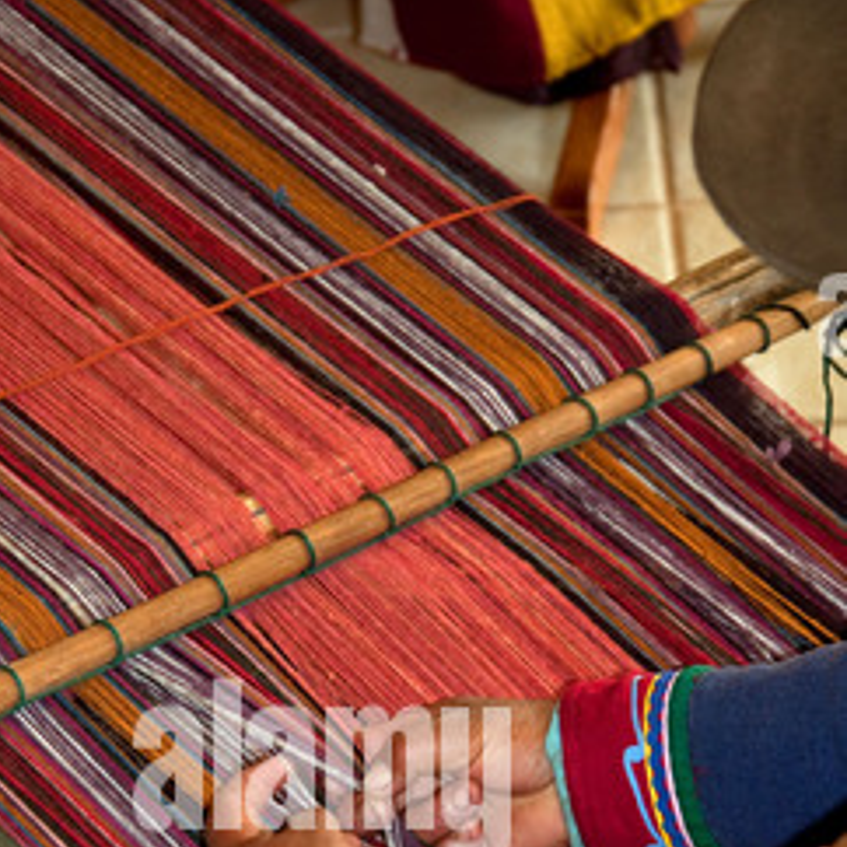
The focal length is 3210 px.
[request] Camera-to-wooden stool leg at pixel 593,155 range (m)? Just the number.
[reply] 2.71
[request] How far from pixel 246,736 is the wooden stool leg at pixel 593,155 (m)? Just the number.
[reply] 1.16
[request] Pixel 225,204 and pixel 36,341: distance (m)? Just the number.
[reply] 0.17
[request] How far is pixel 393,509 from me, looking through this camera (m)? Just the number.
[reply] 1.81
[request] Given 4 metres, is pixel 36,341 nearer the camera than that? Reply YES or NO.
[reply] YES
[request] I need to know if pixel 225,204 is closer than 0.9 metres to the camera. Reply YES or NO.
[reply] NO
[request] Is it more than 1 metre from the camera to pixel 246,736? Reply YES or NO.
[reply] YES
